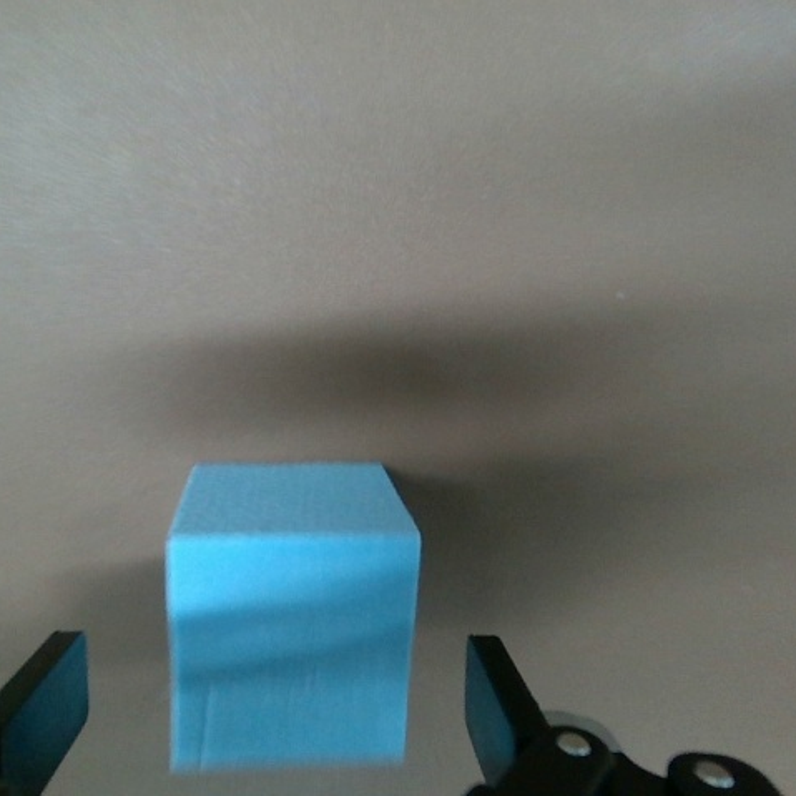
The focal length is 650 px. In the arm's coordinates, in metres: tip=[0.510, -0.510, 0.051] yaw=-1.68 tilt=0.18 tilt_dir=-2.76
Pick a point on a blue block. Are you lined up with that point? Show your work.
Blue block: pixel (294, 640)
Spot straight below the gripper: (278, 647)
Error right in the image ≈ 0.004 m
Error up in the image ≈ 0.013 m
Image right, in the arm's axes = (cos(yaw), sin(yaw)) = (cos(-1.68), sin(-1.68)) = (-0.109, -0.994)
Image up, in the arm's axes = (-sin(yaw), cos(yaw)) = (0.994, -0.109)
Move = error right × image right + error up × image up = 0.004 × (-0.109, -0.994) + 0.013 × (0.994, -0.109) = (0.012, -0.005) m
Target = tip + move = (0.510, -0.510) + (0.012, -0.005) = (0.522, -0.515) m
Length of the move = √(0.012² + (-0.005)²) = 0.013 m
Lined up (within 0.02 m)? 0.013 < 0.02, so yes
